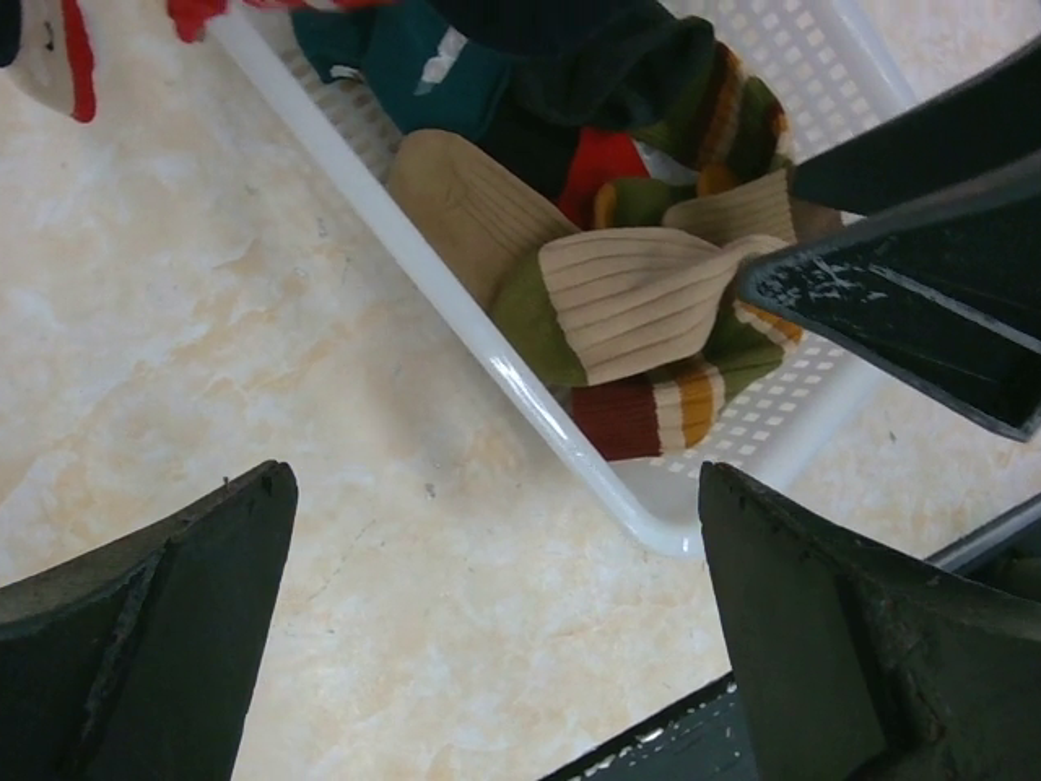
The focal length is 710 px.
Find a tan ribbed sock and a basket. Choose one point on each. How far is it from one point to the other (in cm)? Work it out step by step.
Tan ribbed sock: pixel (485, 220), depth ≈ 35.1 cm
Basket: pixel (805, 41), depth ≈ 35.7 cm
Difference across the image ≈ 18.9 cm
Depth difference = 35.7 - 35.1 = 0.6 cm
Straight-line distance = √(difference across the image² + depth difference²) = √(18.9² + 0.6²) = 18.9 cm
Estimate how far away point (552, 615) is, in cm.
38.1
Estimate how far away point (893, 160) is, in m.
0.24
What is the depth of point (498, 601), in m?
0.37
